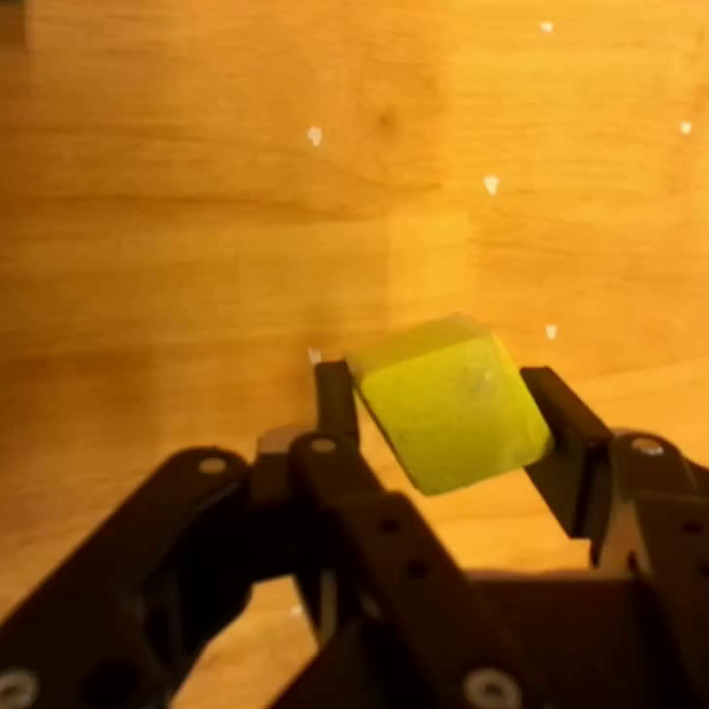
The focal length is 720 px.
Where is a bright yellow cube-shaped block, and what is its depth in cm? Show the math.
Location: (451, 405)
Opposite edges: (410, 329), (488, 476)
Apparent span = √((488 - 410)² + (476 - 329)²) = 166 px
Real span ≈ 3.7 cm
Distance from the camera = focal length × real span / apparent span = 720 × 3.7 / 166 = 16.0 cm
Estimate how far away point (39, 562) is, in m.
0.227
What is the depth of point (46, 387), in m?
0.215
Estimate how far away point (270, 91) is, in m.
0.219
